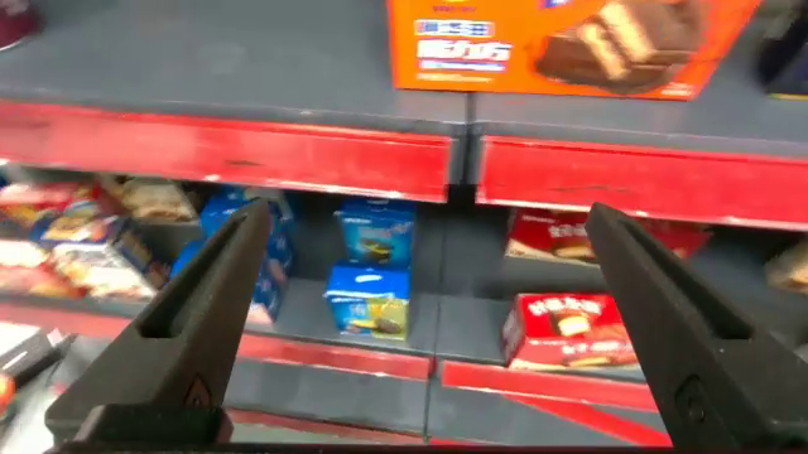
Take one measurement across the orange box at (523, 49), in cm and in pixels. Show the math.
Physical size ≈ 17.3 cm
Endpoints: (392, 49), (727, 49)
Size in the image = 727 − 392 = 335 px
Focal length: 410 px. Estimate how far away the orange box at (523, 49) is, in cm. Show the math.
Depth = focal length × physical size / size in the image = 410 × 17.3 / 335 = 21.2 cm
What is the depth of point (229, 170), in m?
0.263
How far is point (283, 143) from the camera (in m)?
0.247
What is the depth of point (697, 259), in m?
0.605
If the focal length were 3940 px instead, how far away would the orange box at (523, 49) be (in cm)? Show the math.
Depth = focal length × physical size / size in the image = 3940 × 17.3 / 335 = 203.5 cm
